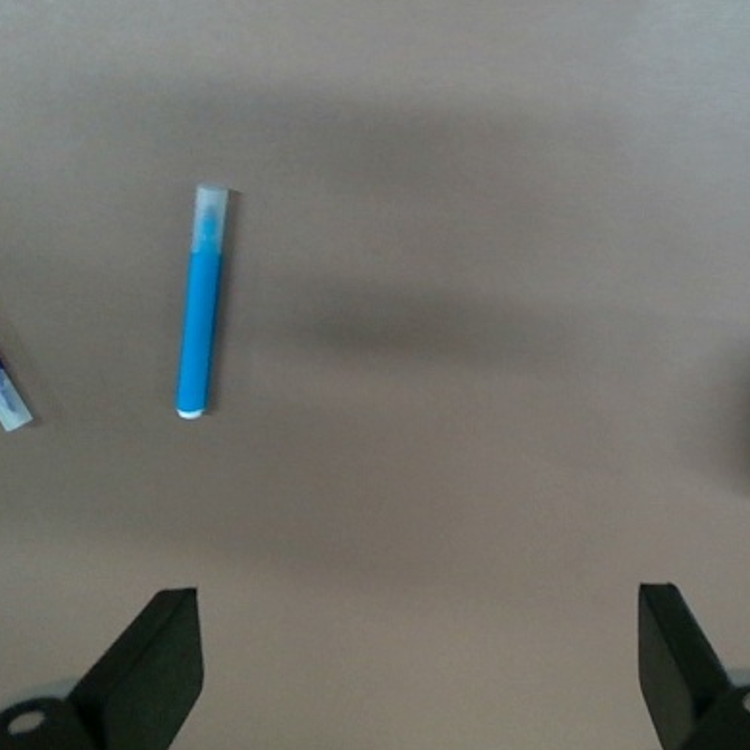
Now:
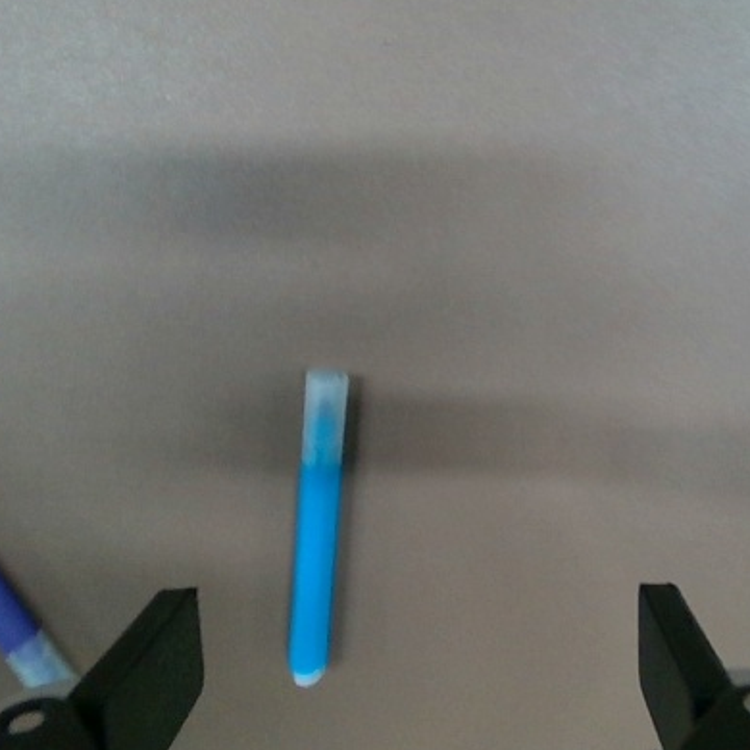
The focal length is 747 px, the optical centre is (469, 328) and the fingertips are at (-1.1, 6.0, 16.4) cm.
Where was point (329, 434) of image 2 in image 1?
[212, 231]
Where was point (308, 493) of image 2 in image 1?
[195, 273]
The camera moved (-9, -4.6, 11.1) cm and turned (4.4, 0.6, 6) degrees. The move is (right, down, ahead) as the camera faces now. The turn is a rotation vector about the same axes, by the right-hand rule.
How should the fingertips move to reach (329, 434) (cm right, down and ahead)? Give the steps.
In image 1: (212, 231)
Lens distortion: small
Without the rotation = (212, 231) rotated by (-4.4, -0.6, -6) degrees = (199, 316)
Disparity in x = 199 - 329 = -130 px
Pixels from centre = 199 - 469 = -270 px
Depth = (focal length * move right - pixels from centre * move ahead) / disparity = (747 * (-9) - (-270) * 11.1) / (-130) = (-6723 - (-2997)) / (-130) = -3726 / (-130) = 28.7 cm
Right of the camera = (x - centre x) * depth / focal length = (329 - 469) * 28.7 / 747 = -5.4 cm
Down from the camera = (y - centre y) * depth / focal length = (434 - 328) * 28.7 / 747 = 4.1 cm
From the fingertips = (right, down, depth) - fingertips = (-5.4, 4.1, 28.7) - (-1.1, 6.0, 16.4) = (-4.3, -1.9, 12.3) cm
Is that point where the fingertips would close? no
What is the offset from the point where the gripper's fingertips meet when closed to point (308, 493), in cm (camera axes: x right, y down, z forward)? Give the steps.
In image 1: (195, 273)
Lens distortion: small
Without the rotation = (195, 273) rotated by (-4.4, -0.6, -6) degrees = (185, 360)
Disparity in y = 360 - 493 = -133 px
Pixels from centre = 360 - 328 = 32 px
Depth = (focal length * move down - pixels from centre * move ahead) / disparity = (747 * (-4.6) - 32 * 11.1) / (-133) = (-3436.2 - 355.2) / (-133) = -3791.4 / (-133) = 28.5 cm
Right of the camera = (x - centre x) * depth / focal length = (308 - 469) * 28.5 / 747 = -6.1 cm
Down from the camera = (y - centre y) * depth / focal length = (493 - 328) * 28.5 / 747 = 6.3 cm
From the fingertips = (right, down, depth) - fingertips = (-6.1, 6.3, 28.5) - (-1.1, 6.0, 16.4) = (-5.0, 0.3, 12.1) cm
Is that point where the fingertips would close? no
